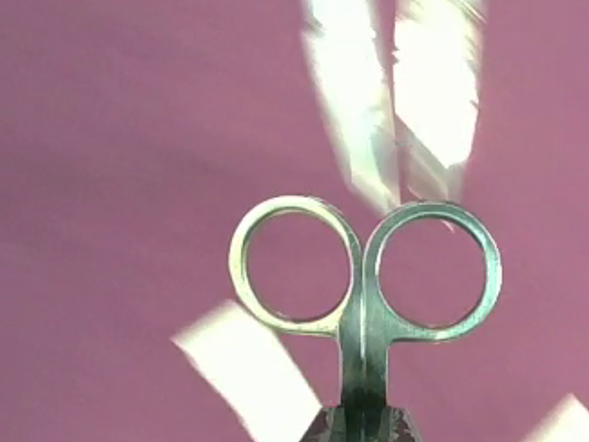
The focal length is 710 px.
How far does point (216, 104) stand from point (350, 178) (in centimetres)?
4.6

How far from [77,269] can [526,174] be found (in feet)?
0.478

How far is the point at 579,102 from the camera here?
9.03 inches

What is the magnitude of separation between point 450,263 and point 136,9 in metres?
0.122

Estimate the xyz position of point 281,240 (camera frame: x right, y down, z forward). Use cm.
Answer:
(-0.3, 0.6, 23.0)

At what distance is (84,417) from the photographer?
23.2 cm

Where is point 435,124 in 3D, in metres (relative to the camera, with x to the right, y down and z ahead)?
(0.045, -0.031, 0.226)

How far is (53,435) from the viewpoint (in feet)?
0.762

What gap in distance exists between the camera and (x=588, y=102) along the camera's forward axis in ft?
0.754

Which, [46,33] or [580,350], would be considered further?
[580,350]

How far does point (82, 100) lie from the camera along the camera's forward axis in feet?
0.704

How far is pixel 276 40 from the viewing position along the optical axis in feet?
0.710

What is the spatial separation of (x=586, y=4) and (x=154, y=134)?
0.464ft

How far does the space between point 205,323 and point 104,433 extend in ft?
0.162

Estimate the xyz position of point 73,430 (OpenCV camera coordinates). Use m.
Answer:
(-0.070, 0.067, 0.232)

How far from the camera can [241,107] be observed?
0.219 metres

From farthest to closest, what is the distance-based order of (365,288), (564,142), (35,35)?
(564,142) → (35,35) → (365,288)

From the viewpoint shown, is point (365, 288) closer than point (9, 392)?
Yes

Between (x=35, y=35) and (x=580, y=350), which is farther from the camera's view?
(x=580, y=350)

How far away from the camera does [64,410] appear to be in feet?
0.758

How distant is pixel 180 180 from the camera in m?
0.221

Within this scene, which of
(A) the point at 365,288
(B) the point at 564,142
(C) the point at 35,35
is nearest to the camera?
(A) the point at 365,288

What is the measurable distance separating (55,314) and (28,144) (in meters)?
0.051
